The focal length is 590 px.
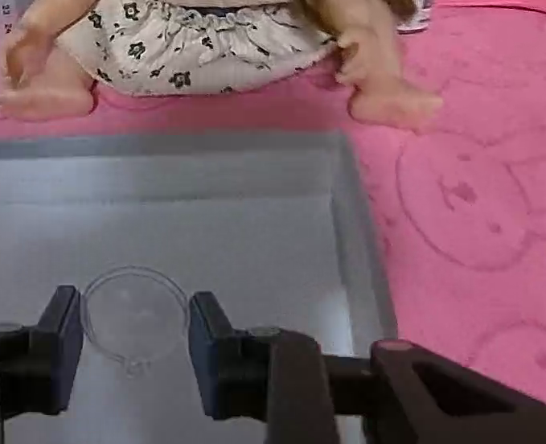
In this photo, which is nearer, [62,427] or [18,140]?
[62,427]

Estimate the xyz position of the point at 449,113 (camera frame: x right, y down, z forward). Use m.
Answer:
(0.091, -0.052, 0.292)

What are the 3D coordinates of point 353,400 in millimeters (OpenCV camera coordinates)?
(14, 28, 93)

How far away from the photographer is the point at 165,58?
307 mm

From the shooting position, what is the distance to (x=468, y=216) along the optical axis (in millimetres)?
250

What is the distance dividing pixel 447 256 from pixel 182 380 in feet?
0.377

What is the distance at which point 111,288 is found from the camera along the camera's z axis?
21.8cm

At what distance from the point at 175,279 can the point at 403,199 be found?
0.103m

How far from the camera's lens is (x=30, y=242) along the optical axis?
0.228m

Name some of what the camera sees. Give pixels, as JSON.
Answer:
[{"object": "clear round lid", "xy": [136, 314]}]

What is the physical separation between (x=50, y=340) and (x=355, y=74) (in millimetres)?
183

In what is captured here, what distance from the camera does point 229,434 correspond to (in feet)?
0.613

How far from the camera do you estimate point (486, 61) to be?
0.321m

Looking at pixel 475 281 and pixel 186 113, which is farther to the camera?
pixel 186 113

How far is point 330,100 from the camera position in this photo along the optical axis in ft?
0.975

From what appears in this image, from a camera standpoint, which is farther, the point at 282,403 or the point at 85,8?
the point at 85,8

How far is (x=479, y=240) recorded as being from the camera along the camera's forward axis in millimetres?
243

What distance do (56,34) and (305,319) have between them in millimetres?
187
